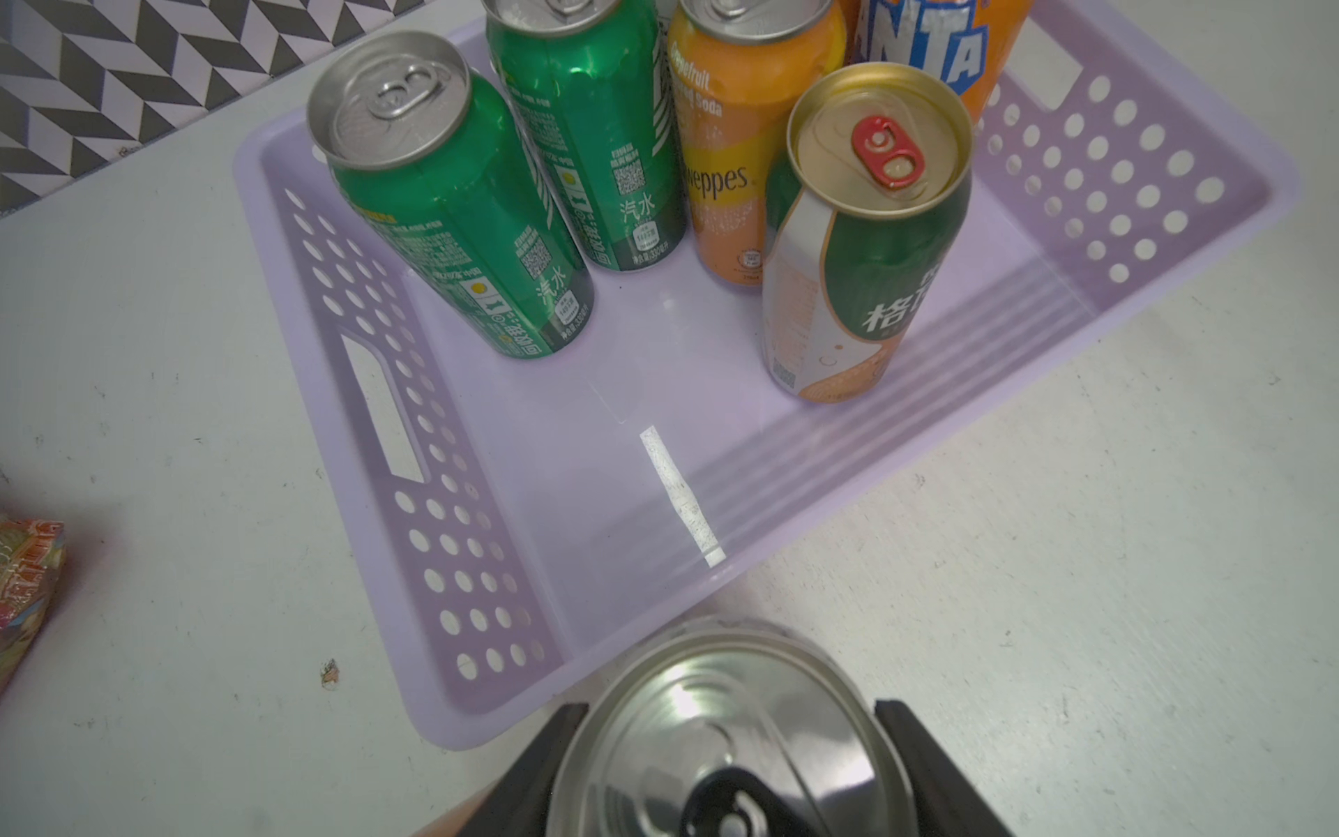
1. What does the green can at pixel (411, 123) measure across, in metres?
Maybe 0.060 metres.
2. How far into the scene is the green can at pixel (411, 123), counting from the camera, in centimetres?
That's 15.3 centimetres.
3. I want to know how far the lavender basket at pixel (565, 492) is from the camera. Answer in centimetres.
Its depth is about 23.7 centimetres.
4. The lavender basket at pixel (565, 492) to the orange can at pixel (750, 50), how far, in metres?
They're about 0.188 metres apart.
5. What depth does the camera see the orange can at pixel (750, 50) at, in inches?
Roughly 6.1 inches from the viewpoint.
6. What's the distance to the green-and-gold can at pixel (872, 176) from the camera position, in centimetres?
It's about 14.0 centimetres away.
